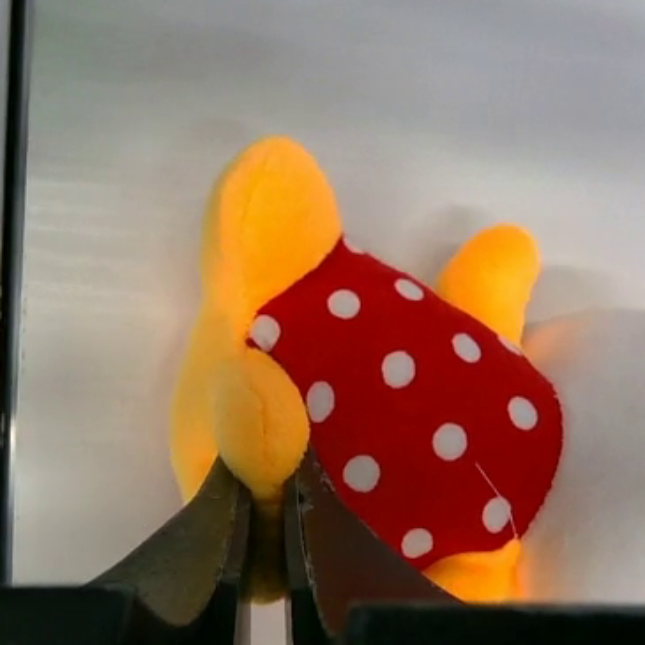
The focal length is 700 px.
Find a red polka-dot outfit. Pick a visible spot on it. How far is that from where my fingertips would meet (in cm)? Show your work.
Where the fingertips would meet: pixel (272, 457), depth: about 14.9 cm
Red polka-dot outfit: pixel (433, 419), depth: about 14.7 cm
Forward = object depth - fingertip depth = 14.7 - 14.9 = -0.2 cm
Right of the fingertips: about 3.4 cm
Down from the fingertips: about -0.8 cm
Straight-line distance = sqrt(forward^2 + right^2 + down^2) = sqrt((-0.2)^2 + 3.4^2 + (-0.8)^2) = 3.5 cm
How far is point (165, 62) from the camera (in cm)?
19.8
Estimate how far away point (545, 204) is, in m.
0.241
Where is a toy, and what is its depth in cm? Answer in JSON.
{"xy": [617, 455], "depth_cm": 15.0}
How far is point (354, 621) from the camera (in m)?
0.034
